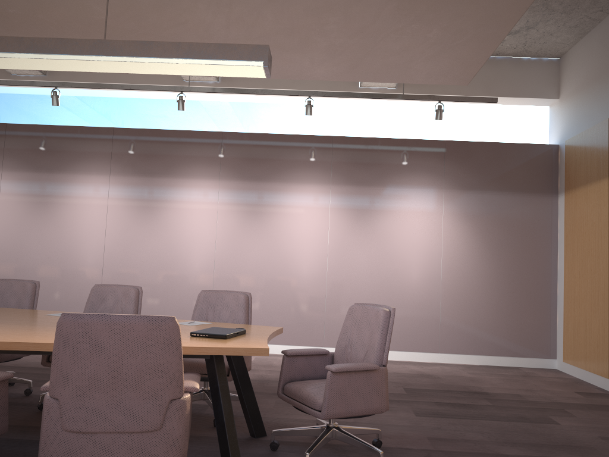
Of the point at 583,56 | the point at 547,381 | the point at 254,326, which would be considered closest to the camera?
the point at 254,326

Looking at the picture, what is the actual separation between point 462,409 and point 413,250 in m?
2.86

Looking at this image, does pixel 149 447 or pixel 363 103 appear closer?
pixel 149 447

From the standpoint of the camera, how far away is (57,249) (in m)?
7.37

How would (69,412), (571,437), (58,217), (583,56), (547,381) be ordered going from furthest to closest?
(58,217) → (583,56) → (547,381) → (571,437) → (69,412)

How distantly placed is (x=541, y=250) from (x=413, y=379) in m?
2.76

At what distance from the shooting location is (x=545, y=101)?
744 centimetres

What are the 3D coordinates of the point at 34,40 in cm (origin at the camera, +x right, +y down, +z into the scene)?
(-169, -118, 331)

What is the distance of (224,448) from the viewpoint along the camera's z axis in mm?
2765

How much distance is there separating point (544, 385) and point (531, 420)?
1.70 m

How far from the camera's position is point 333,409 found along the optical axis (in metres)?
3.00

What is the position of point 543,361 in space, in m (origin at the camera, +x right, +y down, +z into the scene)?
(3.20, 1.78, 7.05)

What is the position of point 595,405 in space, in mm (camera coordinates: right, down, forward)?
(2786, 1693, 5047)

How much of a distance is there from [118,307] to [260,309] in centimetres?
290

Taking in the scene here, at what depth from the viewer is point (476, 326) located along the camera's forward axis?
710cm

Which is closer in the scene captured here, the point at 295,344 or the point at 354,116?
the point at 295,344

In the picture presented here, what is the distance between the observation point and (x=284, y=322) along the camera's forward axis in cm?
719

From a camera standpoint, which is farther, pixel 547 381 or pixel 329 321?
pixel 329 321

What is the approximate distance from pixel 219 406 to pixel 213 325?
89cm

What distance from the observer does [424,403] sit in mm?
4817

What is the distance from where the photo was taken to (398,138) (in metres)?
7.34

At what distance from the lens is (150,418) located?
7.07ft

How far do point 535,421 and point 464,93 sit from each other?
15.1 ft
